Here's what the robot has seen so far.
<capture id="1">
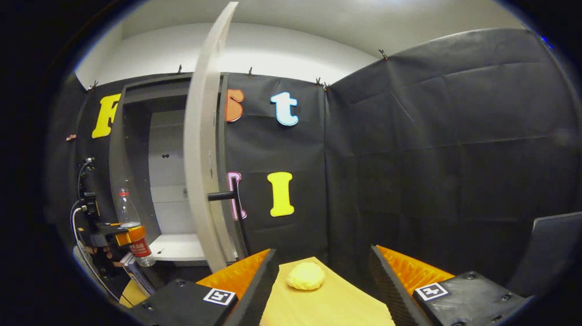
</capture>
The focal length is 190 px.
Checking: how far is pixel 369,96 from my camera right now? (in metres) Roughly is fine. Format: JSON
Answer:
{"value_m": 0.97}
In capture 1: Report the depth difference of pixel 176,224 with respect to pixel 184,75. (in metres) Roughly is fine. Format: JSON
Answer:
{"value_m": 0.16}
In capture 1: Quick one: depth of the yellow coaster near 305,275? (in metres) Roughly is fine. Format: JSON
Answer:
{"value_m": 0.62}
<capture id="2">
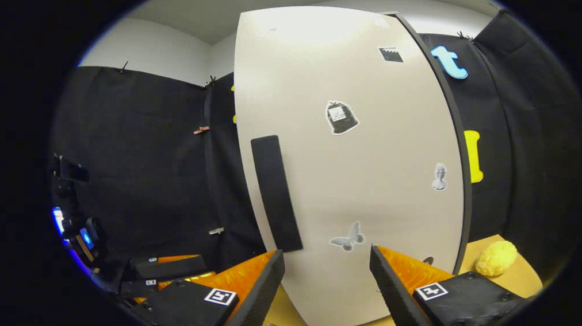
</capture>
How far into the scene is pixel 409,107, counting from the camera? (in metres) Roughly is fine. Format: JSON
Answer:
{"value_m": 0.23}
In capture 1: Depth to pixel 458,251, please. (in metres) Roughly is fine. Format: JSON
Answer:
{"value_m": 0.45}
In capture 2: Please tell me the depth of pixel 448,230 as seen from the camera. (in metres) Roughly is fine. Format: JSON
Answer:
{"value_m": 0.21}
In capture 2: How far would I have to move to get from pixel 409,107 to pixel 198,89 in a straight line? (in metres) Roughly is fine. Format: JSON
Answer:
{"value_m": 1.41}
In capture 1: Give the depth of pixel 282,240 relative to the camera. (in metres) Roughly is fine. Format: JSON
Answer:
{"value_m": 1.07}
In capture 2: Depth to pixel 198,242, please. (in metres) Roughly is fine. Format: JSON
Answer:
{"value_m": 0.90}
